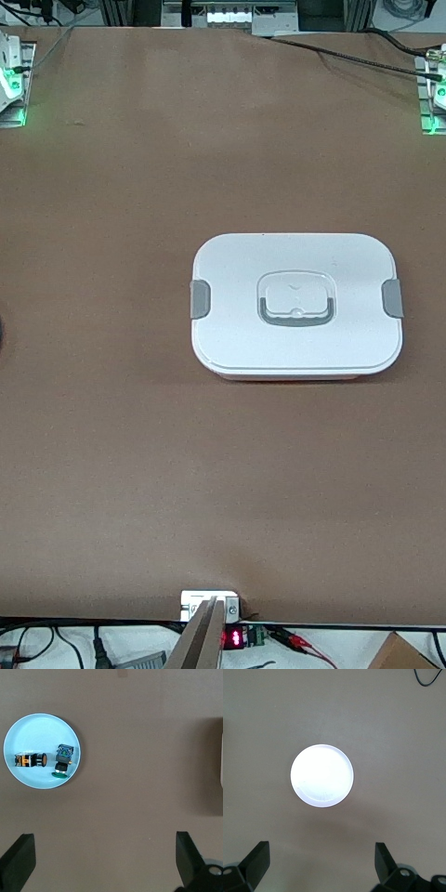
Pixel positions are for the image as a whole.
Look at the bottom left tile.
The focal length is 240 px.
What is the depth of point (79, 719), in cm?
58.3
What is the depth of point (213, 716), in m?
0.584
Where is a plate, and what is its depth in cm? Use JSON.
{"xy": [41, 727], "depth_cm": 58.3}
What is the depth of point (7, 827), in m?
0.621
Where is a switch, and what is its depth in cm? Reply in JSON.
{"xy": [31, 760], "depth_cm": 55.7}
